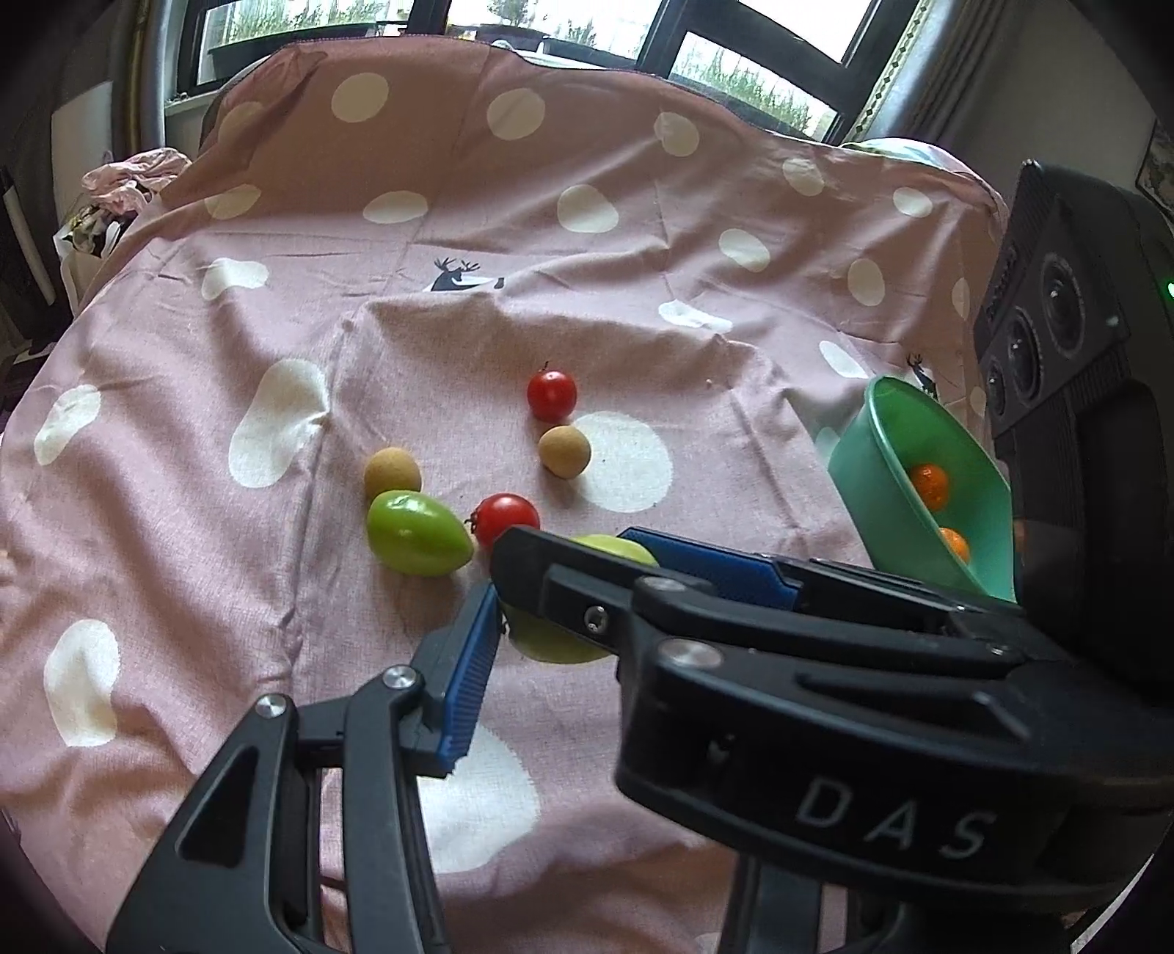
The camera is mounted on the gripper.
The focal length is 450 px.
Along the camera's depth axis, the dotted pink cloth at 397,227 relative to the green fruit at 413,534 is farther.
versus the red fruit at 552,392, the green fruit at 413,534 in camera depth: closer
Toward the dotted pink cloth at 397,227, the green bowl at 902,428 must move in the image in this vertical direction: up.
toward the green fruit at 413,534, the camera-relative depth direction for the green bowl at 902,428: closer
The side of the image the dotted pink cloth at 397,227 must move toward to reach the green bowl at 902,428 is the right.
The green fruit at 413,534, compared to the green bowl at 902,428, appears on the left side in the image.
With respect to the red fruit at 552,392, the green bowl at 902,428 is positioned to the right in the frame.
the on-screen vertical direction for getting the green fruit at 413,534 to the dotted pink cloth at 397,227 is up
